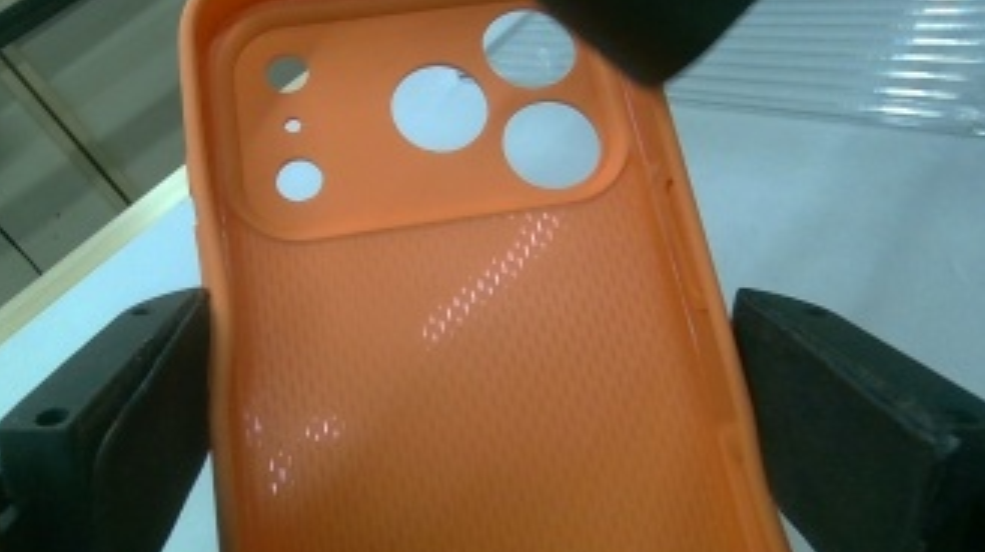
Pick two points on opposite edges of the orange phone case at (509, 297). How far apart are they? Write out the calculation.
Actual span: about 6.8 cm
Endpoints: (213, 322), (716, 281)
Apparent span = sqrt((716 - 213)^2 + (322 - 281)^2) = 505 px
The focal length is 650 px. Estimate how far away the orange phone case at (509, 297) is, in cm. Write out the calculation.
Distance = focal length * actual span / apparent span = 650 * 6.8 / 505 = 8.8 cm
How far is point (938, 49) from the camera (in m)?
0.233
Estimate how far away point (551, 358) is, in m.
0.092
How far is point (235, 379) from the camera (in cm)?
8.9
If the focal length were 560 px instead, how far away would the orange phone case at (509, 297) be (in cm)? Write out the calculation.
Distance = focal length * actual span / apparent span = 560 * 6.8 / 505 = 7.5 cm
